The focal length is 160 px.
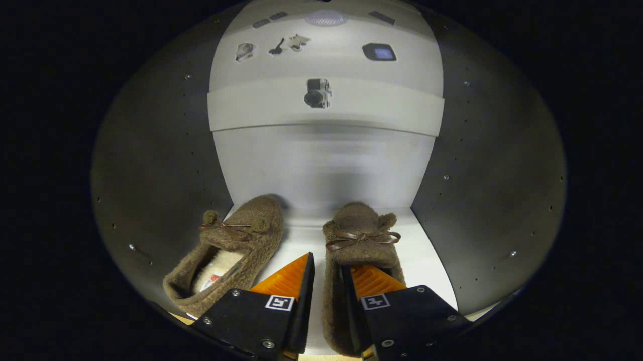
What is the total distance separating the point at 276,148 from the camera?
215 mm

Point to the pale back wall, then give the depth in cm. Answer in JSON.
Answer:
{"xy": [321, 165], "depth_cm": 23.2}

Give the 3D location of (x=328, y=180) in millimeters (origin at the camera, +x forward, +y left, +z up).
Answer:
(246, -5, 12)

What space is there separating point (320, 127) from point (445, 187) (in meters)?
0.197

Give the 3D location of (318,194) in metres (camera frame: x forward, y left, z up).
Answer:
(0.262, 0.012, -0.013)

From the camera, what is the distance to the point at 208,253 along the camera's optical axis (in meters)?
0.123

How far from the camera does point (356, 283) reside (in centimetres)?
9.1

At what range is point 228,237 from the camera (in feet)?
0.443

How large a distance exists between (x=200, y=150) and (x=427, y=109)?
1.070ft

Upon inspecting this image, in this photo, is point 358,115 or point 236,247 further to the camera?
point 358,115

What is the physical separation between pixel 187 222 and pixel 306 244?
0.560 ft

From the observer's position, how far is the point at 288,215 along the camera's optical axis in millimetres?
274

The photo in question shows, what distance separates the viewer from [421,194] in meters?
0.253

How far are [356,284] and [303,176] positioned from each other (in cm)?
18.6

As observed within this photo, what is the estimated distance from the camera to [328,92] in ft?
0.564

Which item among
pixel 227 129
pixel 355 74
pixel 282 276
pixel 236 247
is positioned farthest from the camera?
pixel 227 129

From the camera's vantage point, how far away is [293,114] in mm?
188

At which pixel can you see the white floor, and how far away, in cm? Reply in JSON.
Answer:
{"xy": [301, 235], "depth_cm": 23.4}

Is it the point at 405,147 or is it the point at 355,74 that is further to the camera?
the point at 405,147
